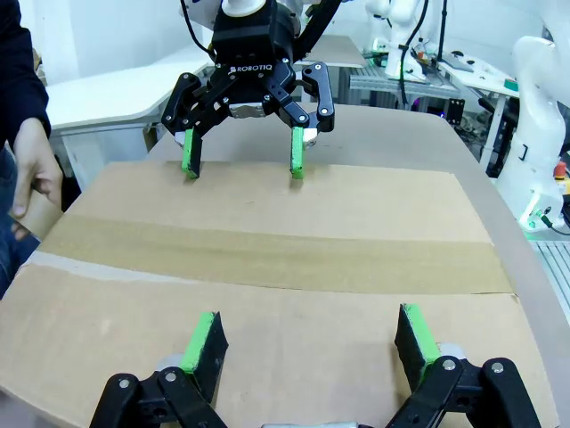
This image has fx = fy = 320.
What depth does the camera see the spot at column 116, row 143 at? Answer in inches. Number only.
69.5

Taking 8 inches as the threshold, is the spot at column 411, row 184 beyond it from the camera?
Yes

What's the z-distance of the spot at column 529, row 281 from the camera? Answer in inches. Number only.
12.1

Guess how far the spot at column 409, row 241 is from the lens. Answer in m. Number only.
0.194

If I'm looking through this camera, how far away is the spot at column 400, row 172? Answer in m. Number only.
0.255

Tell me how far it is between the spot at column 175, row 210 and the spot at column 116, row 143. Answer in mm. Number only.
1925

